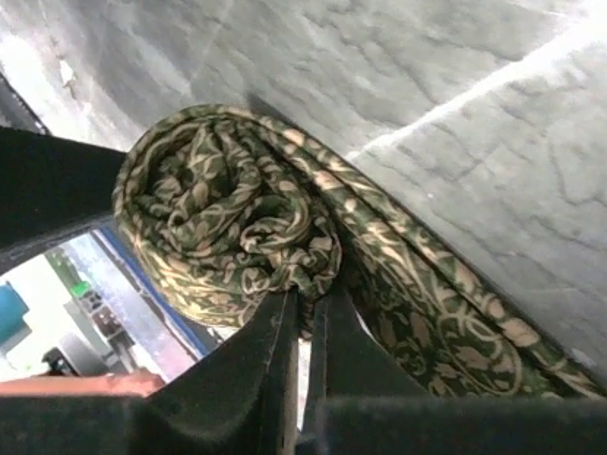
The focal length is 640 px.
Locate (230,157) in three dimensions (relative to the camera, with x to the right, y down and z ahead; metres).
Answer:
(-0.016, -0.016, 0.143)

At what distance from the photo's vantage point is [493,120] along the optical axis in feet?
0.294

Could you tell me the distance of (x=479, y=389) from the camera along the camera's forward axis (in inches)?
4.77

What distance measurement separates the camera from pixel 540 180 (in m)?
0.090

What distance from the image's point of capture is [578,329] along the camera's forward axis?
10.3 centimetres

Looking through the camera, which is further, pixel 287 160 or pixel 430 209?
pixel 287 160

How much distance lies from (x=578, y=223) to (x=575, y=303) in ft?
0.058

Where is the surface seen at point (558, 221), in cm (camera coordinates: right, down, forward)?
(3.8, -0.1, 9.2)

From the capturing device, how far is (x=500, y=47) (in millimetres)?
81

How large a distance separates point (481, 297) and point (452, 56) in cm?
4.8

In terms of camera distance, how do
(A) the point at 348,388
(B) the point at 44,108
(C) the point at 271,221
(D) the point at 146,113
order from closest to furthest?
1. (A) the point at 348,388
2. (C) the point at 271,221
3. (D) the point at 146,113
4. (B) the point at 44,108

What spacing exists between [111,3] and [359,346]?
0.442 feet

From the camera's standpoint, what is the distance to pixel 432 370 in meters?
0.129

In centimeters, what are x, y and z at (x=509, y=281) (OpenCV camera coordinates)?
(3.6, 0.9, 11.0)

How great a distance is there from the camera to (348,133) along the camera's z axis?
123 millimetres

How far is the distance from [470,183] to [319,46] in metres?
0.037

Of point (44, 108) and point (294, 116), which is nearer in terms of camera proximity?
point (294, 116)

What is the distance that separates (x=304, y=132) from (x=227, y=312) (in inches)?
1.68

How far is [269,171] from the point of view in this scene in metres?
0.140

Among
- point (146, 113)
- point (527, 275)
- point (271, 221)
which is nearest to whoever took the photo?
point (527, 275)

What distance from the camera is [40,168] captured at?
216 millimetres

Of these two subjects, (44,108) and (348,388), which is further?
(44,108)
